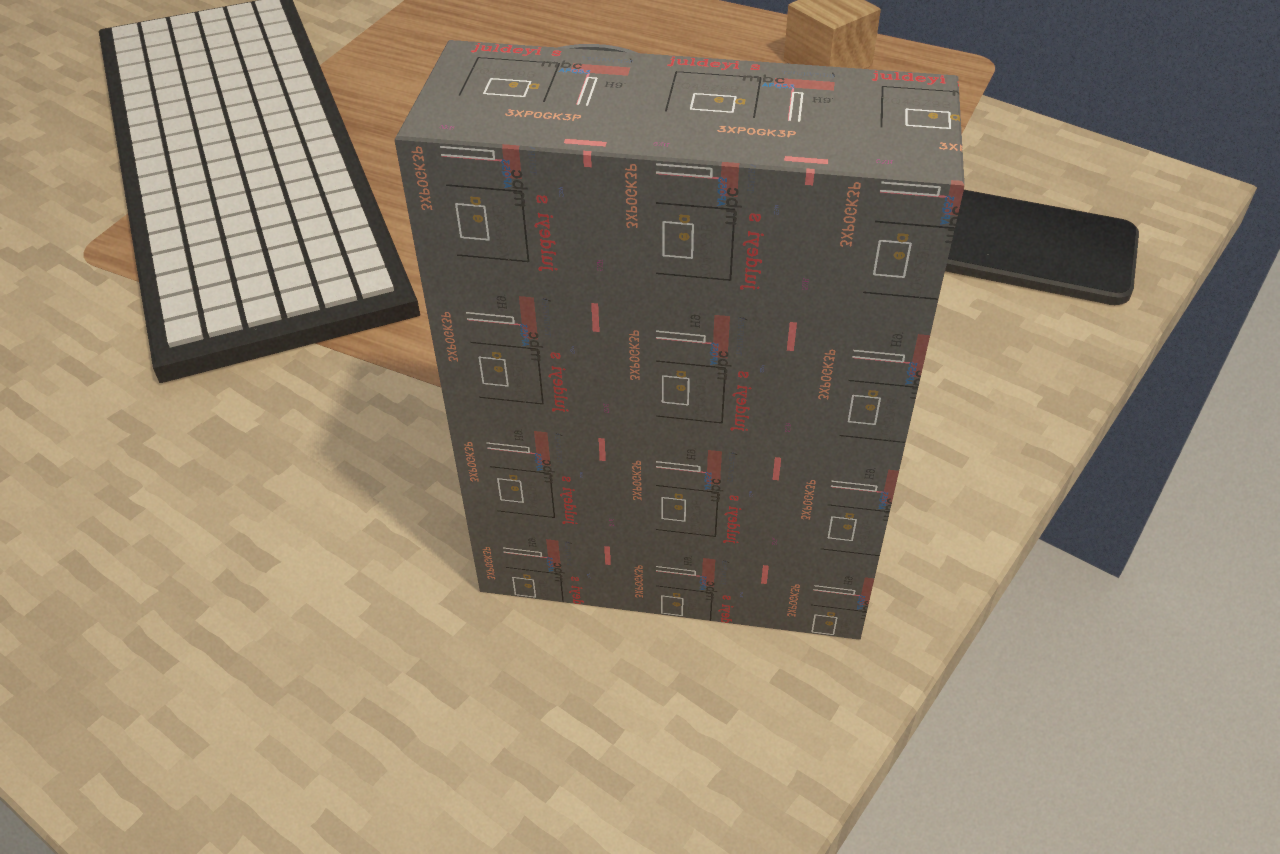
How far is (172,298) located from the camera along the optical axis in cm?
58.3

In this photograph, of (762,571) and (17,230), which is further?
(17,230)

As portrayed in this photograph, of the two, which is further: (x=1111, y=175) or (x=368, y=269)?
(x=1111, y=175)

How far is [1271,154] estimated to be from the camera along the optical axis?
99.2 centimetres

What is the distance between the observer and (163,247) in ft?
2.01

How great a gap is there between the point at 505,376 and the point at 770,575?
0.13m

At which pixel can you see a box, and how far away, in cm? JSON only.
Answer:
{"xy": [680, 318], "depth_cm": 35.3}

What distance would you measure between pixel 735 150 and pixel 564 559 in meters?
0.20

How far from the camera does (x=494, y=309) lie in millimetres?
362

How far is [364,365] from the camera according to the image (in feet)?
1.88

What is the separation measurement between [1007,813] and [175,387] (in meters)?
0.97

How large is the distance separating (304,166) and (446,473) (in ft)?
0.80

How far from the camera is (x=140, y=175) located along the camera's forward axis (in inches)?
25.92

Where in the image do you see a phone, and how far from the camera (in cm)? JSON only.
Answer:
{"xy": [1044, 248], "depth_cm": 61.8}

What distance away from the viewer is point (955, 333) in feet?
1.92

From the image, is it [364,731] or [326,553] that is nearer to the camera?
[364,731]

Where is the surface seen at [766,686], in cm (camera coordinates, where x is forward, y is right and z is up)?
(44.7, 4.9, -10.0)

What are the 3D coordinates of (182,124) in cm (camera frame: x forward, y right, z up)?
(69.5, -27.4, 18.1)

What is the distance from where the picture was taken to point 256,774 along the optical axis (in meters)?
0.42
